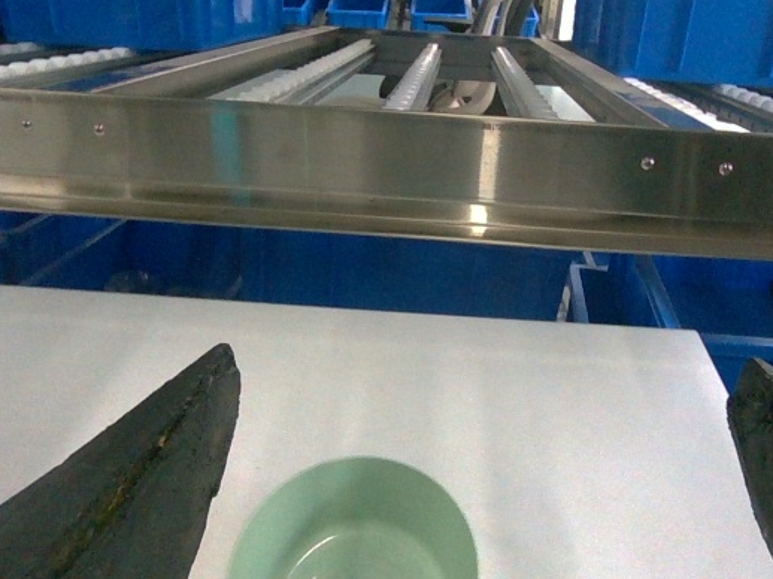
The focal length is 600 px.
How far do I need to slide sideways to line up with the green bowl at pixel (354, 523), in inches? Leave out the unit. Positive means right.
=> -2.3
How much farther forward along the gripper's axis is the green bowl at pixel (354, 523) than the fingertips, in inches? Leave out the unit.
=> 5.5
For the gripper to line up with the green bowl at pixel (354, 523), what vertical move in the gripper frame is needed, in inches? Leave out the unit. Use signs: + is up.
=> -10.0
